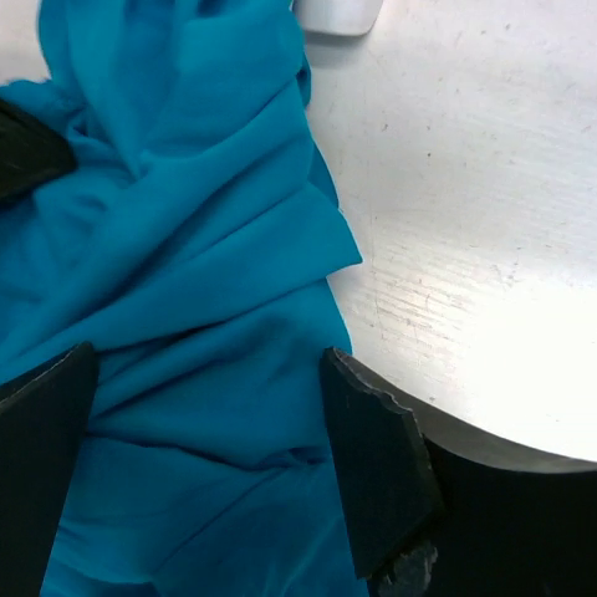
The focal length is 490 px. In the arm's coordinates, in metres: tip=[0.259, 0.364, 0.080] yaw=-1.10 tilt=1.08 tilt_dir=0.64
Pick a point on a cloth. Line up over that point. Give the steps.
Cloth: at (182, 254)
Spot straight below the gripper: (209, 360)
Error right in the image ≈ -0.007 m
Error up in the image ≈ 0.033 m
Image right, in the arm's axes = (cos(yaw), sin(yaw)) = (cos(-1.10), sin(-1.10)) = (0.454, -0.891)
Image up, in the arm's axes = (-sin(yaw), cos(yaw)) = (0.891, 0.454)
Move = error right × image right + error up × image up = -0.007 × (0.454, -0.891) + 0.033 × (0.891, 0.454) = (0.026, 0.021) m
New position = tip + move = (0.259, 0.364) + (0.026, 0.021) = (0.285, 0.385) m
Length of the move = √(0.026² + 0.021²) = 0.033 m
Lined up already (within 0.02 m)? 0.033 ≥ 0.02, so no
